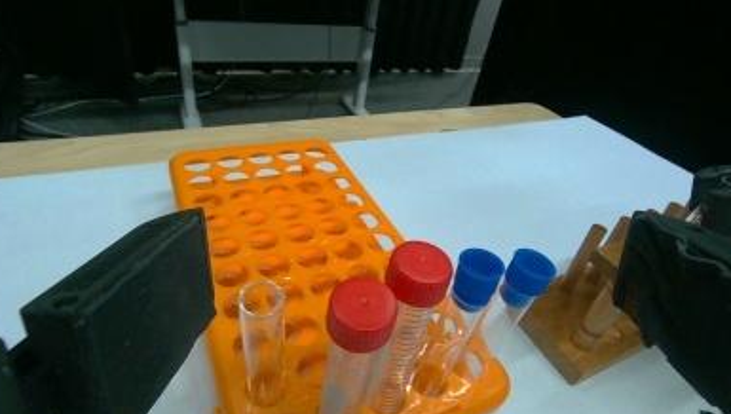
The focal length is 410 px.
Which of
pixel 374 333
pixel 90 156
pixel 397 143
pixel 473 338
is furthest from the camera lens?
pixel 397 143

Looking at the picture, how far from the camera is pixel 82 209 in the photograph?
31.0 cm

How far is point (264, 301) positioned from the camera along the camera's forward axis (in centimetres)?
14.6

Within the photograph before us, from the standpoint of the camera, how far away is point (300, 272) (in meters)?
0.227

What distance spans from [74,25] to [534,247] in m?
1.706

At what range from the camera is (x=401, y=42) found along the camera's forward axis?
2408mm

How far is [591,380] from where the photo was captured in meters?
0.255

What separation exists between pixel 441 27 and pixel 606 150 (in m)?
2.167

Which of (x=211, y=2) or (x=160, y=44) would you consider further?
(x=160, y=44)

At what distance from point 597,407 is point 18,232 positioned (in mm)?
391

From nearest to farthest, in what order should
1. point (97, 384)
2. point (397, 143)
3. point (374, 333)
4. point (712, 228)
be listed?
point (97, 384) < point (374, 333) < point (712, 228) < point (397, 143)

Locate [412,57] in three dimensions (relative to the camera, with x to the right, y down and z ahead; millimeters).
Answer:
(288, -904, 2501)

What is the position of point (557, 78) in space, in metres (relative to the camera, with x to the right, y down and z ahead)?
(0.602, -0.403, 1.280)

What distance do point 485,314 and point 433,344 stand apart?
0.025 m

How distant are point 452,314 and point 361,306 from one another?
5.1 centimetres

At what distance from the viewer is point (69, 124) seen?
156.1cm

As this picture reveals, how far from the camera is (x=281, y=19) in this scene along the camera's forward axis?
195.5 cm

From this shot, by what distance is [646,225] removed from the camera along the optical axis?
7.8cm

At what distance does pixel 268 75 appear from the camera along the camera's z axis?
7.186 feet

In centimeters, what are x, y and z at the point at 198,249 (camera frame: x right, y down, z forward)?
(-3.3, 0.8, 8.1)

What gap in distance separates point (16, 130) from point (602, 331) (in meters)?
1.796

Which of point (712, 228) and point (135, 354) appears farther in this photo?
point (712, 228)

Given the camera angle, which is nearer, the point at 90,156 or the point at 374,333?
the point at 374,333
